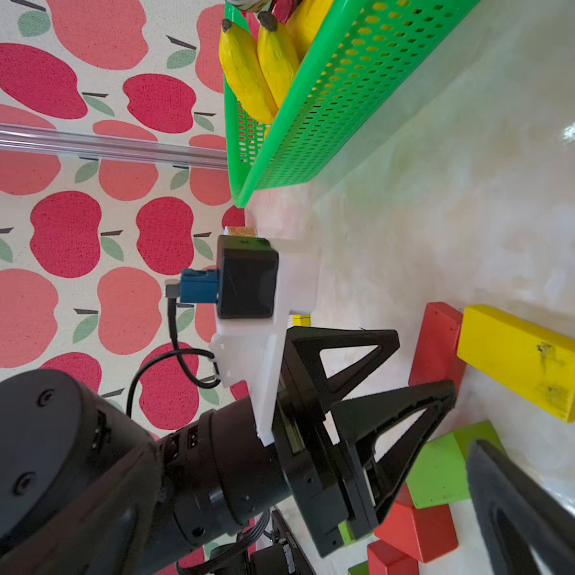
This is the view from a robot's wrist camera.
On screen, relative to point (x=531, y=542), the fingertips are higher.
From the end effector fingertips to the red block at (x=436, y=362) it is 13.8 centimeters.
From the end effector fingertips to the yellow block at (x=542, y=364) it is 11.9 centimeters.
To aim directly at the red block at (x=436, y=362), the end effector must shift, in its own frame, down.
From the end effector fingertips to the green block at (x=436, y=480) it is 13.5 centimeters.
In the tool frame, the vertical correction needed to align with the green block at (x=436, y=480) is 9.6 centimeters down.
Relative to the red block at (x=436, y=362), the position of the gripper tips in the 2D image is lower.
